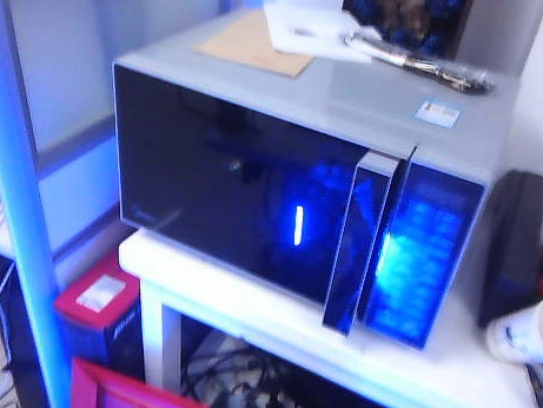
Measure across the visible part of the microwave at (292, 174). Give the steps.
True size ≈ 30.4 cm
Opposite edges: (266, 282), (320, 59)
Apparent size = √((320 − 266)² + (282 − 59)²) = 229 px
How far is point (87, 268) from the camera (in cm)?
97.1
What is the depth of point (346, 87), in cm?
65.4
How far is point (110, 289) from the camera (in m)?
0.915
